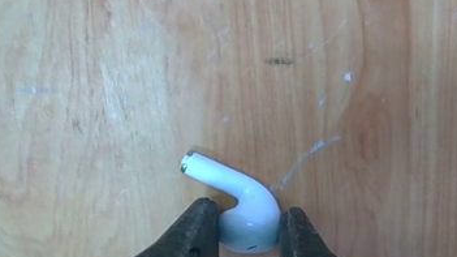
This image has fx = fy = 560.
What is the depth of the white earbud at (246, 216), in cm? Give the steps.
Physical size: about 2.8 cm
Edges: (215, 160), (265, 251)
Apparent size = sqrt((265 - 215)^2 + (251 - 160)^2) = 104 px
Depth = focal length * physical size / apparent size = 560 * 2.8 / 104 = 15.1 cm
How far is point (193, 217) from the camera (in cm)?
13.6
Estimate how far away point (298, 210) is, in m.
0.142
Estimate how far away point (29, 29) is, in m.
0.138
